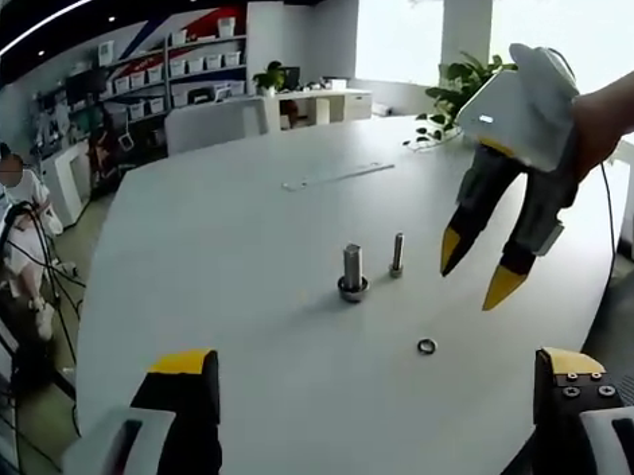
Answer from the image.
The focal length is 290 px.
Input: How far is pixel (382, 73) located from pixel (557, 400)?
A) 122.3 cm
B) 415.0 cm
C) 225.3 cm
D) 66.4 cm
Output: B)
Input: Determine whether pixel (342, 432) is located at a distance greater than 40 cm from the camera.
A) Yes
B) No
Output: B)
Input: is pixel (498, 7) more distant from the lens than pixel (475, 162)
A) No
B) Yes
Output: B)
Input: 630 cm — is pixel (382, 73) closer than that to the camera?
A) No
B) Yes
Output: B)
Input: Depth ordering question: pixel (455, 69) in front of pixel (557, 400) relative to the camera?
A) Yes
B) No
Output: B)
Input: Could you tell me how far apart pixel (498, 7) and pixel (342, 432) really are?
A) 1420.6 cm
B) 682.7 cm
C) 328.0 cm
Output: C)
Input: Work out how far pixel (358, 451) is from the camera's viewpoint.
A) 29.3 cm
B) 47.5 cm
C) 18.0 cm
Output: C)
